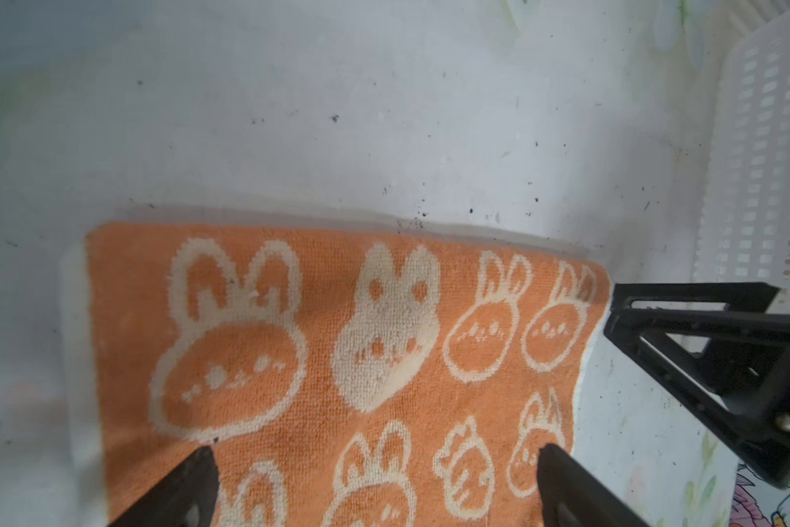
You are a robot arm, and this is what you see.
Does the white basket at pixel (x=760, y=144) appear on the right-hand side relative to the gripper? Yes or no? Yes.
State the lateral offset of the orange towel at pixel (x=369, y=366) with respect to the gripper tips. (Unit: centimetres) 0.3 left
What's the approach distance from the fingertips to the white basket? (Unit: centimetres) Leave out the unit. 21.4
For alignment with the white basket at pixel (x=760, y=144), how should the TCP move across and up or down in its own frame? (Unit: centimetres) 30.9 right / 6.1 up
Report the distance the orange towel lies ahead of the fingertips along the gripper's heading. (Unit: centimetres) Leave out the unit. 4.5
